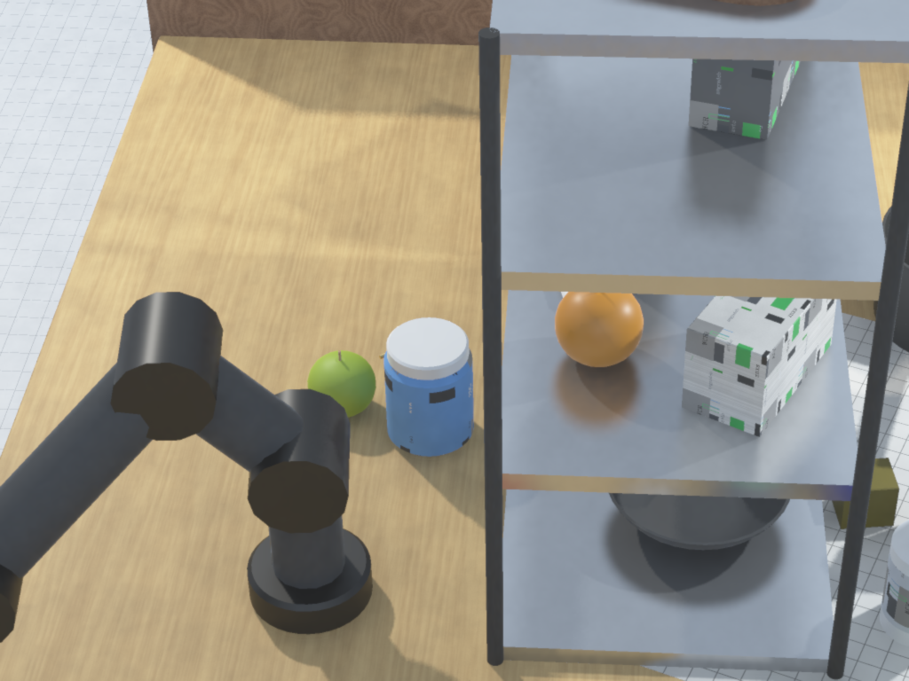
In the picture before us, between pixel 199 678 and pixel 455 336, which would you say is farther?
pixel 455 336

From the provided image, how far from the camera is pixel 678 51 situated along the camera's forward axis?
1330 millimetres

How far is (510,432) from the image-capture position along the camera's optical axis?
63.27 inches

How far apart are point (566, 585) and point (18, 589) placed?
45.0 cm

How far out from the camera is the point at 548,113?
5.262 ft

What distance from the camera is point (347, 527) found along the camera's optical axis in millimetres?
1825

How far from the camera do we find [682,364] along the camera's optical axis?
166.5 cm

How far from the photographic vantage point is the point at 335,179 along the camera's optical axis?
2234mm

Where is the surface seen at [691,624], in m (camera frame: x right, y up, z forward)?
(0.192, -0.231, 1.707)

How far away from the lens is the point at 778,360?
1573 millimetres

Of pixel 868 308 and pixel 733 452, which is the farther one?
pixel 868 308

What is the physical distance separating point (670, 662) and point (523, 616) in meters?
0.125

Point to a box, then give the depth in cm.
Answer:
(753, 356), 155.4 cm

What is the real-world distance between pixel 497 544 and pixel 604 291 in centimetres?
25.6

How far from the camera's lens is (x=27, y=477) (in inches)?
62.53

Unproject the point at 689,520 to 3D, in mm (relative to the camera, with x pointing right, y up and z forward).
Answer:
(201, -154, 1795)

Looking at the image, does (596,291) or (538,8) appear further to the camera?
(596,291)

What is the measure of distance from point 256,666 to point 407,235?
1.956ft
